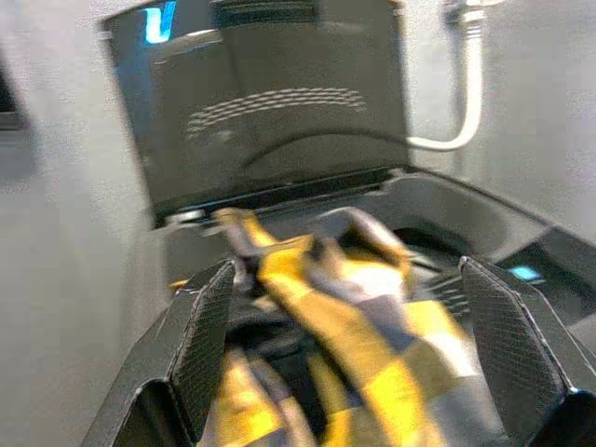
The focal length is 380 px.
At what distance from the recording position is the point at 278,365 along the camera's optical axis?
0.720ft

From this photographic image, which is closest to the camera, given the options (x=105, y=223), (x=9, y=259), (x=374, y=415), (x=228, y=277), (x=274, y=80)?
(x=228, y=277)

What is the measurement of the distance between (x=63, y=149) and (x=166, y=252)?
340 mm

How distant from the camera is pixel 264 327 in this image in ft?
0.75

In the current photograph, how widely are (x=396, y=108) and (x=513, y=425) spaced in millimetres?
608

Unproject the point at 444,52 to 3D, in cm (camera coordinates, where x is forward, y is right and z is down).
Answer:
(83.6, 32.2, -37.7)

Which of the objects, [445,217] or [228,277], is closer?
[228,277]

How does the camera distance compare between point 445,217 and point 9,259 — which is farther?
point 445,217

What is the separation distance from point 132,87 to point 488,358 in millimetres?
528

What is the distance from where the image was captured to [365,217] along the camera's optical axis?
31.1 centimetres

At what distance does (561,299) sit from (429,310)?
13.0 centimetres

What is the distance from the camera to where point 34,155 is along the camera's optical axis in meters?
0.61

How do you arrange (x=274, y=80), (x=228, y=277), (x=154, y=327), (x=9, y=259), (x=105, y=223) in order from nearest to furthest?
(x=154, y=327) → (x=228, y=277) → (x=9, y=259) → (x=274, y=80) → (x=105, y=223)

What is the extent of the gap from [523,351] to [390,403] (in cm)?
16.2

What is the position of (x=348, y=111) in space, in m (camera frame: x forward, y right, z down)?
(0.607, 0.078, -0.177)

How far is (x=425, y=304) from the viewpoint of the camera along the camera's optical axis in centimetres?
29.7

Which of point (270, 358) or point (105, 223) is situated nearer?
point (270, 358)

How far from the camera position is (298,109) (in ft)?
1.91

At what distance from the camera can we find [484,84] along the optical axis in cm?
90.1

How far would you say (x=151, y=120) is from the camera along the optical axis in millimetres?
512

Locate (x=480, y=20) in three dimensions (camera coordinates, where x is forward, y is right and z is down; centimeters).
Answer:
(77.5, 37.5, -41.8)

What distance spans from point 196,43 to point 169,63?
4.5 cm

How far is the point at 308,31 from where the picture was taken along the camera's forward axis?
55.2cm
